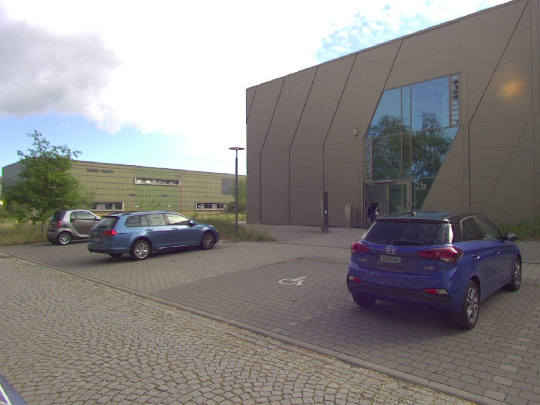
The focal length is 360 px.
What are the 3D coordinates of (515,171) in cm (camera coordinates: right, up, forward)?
(1056, 128, 1517)

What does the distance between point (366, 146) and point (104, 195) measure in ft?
212

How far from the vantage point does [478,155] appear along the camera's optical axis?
53.0 ft

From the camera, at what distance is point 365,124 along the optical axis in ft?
66.1

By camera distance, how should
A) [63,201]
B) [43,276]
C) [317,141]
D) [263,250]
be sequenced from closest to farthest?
[43,276], [263,250], [63,201], [317,141]

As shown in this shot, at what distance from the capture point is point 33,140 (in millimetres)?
19159

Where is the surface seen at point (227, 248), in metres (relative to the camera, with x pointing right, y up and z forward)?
(-1.56, -1.66, 13.38)

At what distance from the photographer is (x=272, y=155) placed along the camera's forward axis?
82.4 ft

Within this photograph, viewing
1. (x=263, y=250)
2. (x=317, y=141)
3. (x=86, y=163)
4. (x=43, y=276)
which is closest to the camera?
(x=43, y=276)

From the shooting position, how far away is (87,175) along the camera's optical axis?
70.0m

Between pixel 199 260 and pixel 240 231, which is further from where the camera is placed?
pixel 240 231

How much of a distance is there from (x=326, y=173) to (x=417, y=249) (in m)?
17.7

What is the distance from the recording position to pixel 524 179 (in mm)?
14933

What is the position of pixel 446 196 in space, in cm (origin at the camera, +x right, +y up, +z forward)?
(850, 26, 1711)

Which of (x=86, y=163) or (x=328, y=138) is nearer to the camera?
(x=328, y=138)

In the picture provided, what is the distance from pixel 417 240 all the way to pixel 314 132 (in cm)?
1840

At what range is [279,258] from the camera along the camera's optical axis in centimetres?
1067

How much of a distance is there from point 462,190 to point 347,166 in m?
6.39

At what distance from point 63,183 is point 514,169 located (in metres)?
22.0

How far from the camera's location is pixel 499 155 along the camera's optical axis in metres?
15.6

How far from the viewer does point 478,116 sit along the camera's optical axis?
1619 centimetres

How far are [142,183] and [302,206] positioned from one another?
6281cm

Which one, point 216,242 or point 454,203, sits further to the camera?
point 454,203
